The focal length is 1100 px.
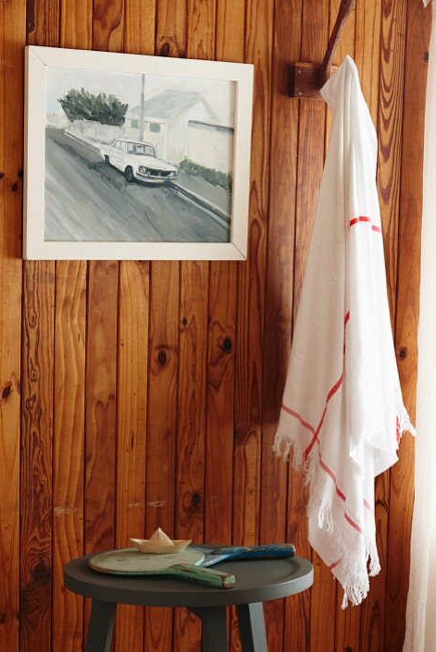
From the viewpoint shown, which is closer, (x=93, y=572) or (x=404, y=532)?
(x=93, y=572)

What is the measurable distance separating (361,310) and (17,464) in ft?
2.79

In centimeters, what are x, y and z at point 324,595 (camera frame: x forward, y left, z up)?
(280, -27, -69)

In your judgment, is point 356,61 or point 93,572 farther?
point 356,61

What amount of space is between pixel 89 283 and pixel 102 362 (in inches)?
7.3

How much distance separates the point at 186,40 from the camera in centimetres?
260

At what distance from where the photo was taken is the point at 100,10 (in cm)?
250

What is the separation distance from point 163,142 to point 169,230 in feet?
0.66

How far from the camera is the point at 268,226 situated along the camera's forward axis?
8.88 ft

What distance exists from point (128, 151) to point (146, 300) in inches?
13.5

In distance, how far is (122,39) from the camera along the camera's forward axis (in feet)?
8.30

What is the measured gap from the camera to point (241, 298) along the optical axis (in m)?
2.69

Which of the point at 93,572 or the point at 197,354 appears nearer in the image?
the point at 93,572

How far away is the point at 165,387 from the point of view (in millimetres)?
2611

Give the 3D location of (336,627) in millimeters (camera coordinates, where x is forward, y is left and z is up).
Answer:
(2824, -308, -784)

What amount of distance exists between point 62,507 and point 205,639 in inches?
21.7

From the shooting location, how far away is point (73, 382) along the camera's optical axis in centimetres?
251

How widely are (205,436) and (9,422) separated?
1.58 ft

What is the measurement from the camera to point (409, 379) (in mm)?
2906

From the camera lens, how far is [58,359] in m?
2.50

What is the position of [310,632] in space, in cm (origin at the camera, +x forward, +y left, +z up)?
(280, -24, -79)
